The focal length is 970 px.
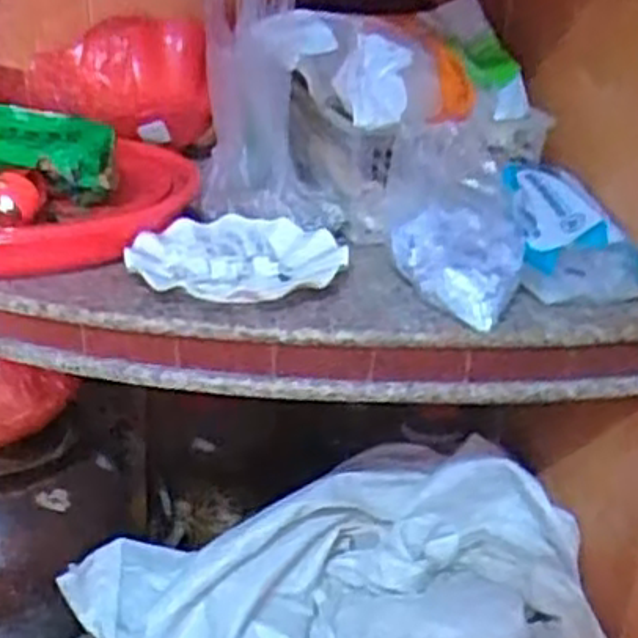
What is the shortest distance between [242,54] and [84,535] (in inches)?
21.84

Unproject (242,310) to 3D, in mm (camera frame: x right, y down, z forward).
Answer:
(-62, -7, 781)

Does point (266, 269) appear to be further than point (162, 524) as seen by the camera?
No

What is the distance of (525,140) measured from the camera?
3.154 feet

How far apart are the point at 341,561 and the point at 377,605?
0.248ft

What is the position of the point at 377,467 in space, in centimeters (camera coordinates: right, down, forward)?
(6.3, 15.9, 103.8)

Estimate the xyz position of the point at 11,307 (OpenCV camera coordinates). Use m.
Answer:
(-0.259, -0.011, 0.801)

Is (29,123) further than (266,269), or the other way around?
(29,123)

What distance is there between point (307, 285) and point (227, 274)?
7.2cm

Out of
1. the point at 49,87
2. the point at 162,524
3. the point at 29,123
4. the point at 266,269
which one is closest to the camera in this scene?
the point at 266,269

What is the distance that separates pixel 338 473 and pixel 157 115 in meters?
0.446

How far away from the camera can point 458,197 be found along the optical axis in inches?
31.51

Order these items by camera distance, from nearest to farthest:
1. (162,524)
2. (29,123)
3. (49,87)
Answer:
(29,123), (49,87), (162,524)

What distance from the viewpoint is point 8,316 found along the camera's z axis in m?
0.805

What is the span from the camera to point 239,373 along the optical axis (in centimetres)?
76.7

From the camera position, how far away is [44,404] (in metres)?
0.984

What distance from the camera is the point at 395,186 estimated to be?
2.851ft

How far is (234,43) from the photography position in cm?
78.6

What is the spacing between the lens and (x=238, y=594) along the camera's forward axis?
37.24 inches

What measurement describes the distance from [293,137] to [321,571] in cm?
44.1

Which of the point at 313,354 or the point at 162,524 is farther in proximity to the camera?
the point at 162,524

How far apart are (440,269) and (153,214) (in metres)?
0.263

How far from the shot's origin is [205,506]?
1.340 metres
